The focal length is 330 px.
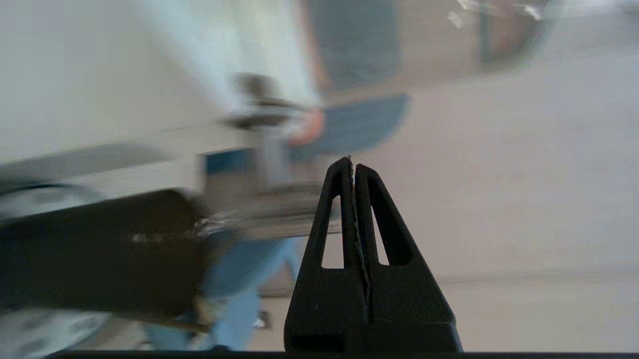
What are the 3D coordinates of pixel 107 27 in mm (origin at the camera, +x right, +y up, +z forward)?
(-70, 52, 106)

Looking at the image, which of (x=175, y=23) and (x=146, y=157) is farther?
(x=146, y=157)

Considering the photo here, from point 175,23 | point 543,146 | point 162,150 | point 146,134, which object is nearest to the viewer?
point 175,23

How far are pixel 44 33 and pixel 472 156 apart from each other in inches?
41.43

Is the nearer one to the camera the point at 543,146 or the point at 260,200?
the point at 260,200

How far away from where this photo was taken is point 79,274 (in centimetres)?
18.8

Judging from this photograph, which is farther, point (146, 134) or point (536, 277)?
point (536, 277)

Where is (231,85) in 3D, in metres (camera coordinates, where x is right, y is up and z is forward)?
(-0.037, 0.042, 0.136)

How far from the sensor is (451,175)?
1026mm

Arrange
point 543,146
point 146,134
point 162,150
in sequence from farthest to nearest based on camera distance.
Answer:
point 543,146 → point 162,150 → point 146,134

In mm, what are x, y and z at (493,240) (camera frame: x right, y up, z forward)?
(555, -177, 1038)

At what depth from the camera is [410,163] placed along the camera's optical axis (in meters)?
1.051

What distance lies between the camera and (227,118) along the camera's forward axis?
143mm

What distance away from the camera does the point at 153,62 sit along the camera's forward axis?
11.4 centimetres

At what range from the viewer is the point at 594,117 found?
897 millimetres

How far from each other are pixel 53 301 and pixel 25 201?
83 millimetres

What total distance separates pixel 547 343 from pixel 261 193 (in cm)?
129.2

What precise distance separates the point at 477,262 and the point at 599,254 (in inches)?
13.35

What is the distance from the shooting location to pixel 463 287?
1.096 meters

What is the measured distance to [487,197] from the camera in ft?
3.327

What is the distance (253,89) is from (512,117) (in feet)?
3.308

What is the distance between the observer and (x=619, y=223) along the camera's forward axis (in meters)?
0.940

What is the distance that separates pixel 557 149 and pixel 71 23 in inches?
44.65
